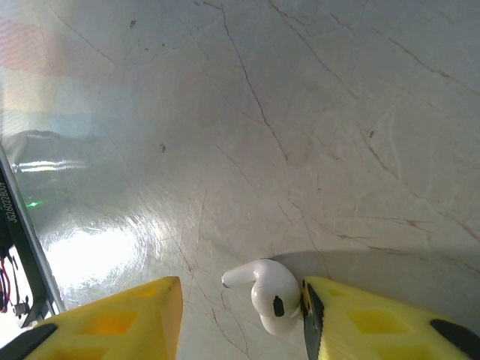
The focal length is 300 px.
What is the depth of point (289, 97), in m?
0.091
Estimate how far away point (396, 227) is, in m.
0.076
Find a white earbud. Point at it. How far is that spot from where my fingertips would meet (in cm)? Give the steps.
Where the fingertips would meet: pixel (241, 292), depth ≈ 9.3 cm
White earbud: pixel (271, 296), depth ≈ 8.9 cm
Ahead = object depth − fingertip depth = 8.9 − 9.3 = -0.4 cm
Right of the fingertips ≈ 0.9 cm
Down from the fingertips ≈ 0.0 cm
Distance = √(ahead² + right² + down²) = √((-0.4)² + 0.9² + 0.0²) = 1.0 cm
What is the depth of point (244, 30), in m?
0.099
